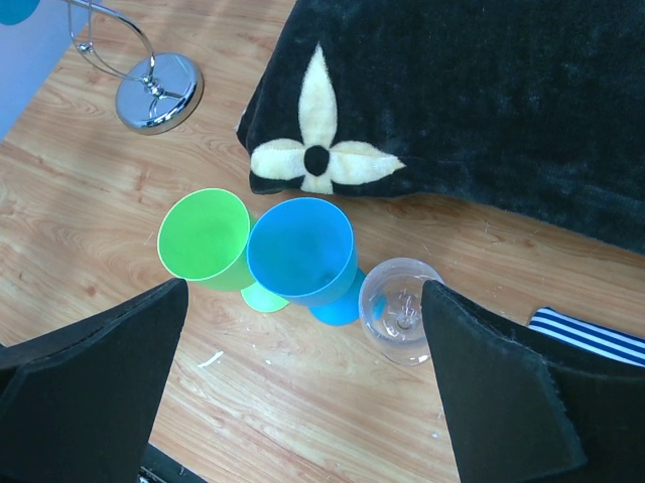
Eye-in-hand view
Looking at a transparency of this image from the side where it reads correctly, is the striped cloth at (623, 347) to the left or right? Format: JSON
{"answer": "right"}
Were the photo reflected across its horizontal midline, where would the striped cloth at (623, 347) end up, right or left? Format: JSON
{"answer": "right"}
